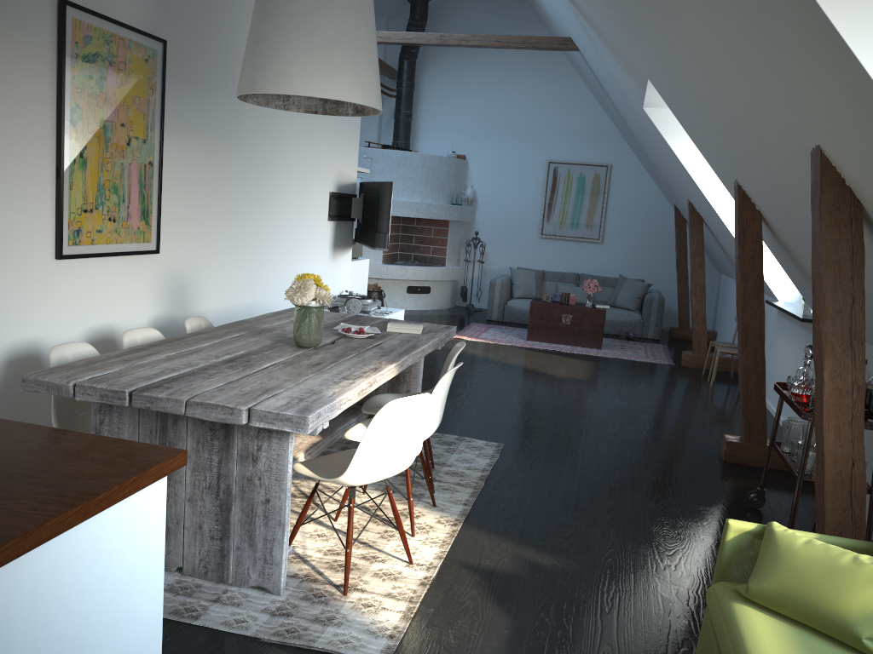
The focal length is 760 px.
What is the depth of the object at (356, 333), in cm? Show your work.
Opposite edges: (339, 331), (379, 332)
Real size ≈ 22.3 cm
Apparent size = √((379 − 339)² + (332 − 331)²) = 40 px
Distance from the camera = focal length × real size / apparent size = 760 × 22.3 / 40 = 423.7 cm
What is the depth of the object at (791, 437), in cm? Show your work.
Opposite edges: (794, 417), (792, 453)
Real size ≈ 18.9 cm
Apparent size = √((794 − 792)² + (453 − 417)²) = 36 px
Distance from the camera = focal length × real size / apparent size = 760 × 18.9 / 36 = 399.0 cm
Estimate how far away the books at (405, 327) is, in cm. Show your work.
Opposite edges: (386, 325), (423, 329)
Real size ≈ 21.7 cm
Apparent size = √((423 − 386)² + (329 − 325)²) = 37 px
Distance from the camera = focal length × real size / apparent size = 760 × 21.7 / 37 = 445.7 cm
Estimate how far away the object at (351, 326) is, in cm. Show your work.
Opposite edges: (334, 326), (370, 325)
Real size ≈ 20.6 cm
Apparent size = √((370 − 334)² + (326 − 325)²) = 36 px
Distance from the camera = focal length × real size / apparent size = 760 × 20.6 / 36 = 434.9 cm
